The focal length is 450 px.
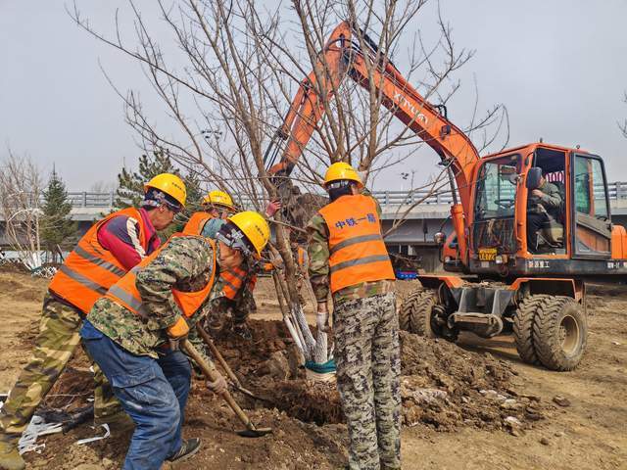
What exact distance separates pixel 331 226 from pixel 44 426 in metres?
2.77

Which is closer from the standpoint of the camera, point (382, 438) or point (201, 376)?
point (382, 438)

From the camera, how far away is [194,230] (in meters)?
4.78

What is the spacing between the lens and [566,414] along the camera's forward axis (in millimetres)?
4527

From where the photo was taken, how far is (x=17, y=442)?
118 inches

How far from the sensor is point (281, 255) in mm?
4465

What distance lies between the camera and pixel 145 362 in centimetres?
255

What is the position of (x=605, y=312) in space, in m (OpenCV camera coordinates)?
(7.68, 2.05, 11.89)

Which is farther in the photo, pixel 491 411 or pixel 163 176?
pixel 491 411

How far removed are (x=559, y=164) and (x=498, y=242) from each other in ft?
5.01

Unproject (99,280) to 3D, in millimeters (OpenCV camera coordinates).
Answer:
(-1510, 321, 3193)

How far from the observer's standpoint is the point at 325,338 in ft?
14.6

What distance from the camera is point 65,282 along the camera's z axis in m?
3.19

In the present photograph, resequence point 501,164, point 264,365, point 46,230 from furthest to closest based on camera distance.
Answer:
point 46,230 > point 501,164 > point 264,365

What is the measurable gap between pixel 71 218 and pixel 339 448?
25.4 meters

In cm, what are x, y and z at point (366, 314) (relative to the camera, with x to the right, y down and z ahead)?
(37, 55, 311)

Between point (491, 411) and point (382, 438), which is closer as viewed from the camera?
point (382, 438)

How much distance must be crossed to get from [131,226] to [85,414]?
1690 mm

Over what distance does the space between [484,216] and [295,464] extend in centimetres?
530

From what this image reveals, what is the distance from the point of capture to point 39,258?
19516 mm

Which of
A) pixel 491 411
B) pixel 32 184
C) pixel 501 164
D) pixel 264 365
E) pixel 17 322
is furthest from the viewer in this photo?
pixel 32 184

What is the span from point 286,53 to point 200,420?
10.4 ft

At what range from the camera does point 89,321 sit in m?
2.54
